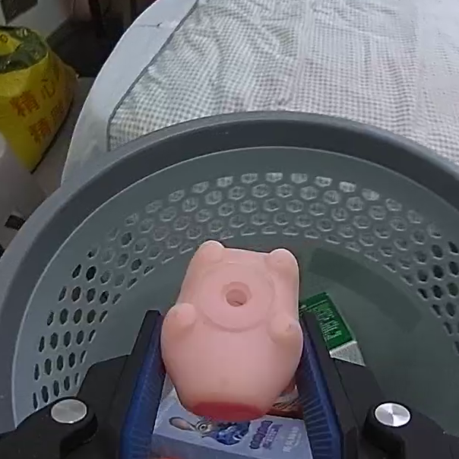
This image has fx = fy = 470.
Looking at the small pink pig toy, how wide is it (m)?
0.032
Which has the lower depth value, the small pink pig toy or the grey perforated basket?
small pink pig toy
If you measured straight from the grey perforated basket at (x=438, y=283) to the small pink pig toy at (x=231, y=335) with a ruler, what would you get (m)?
0.200
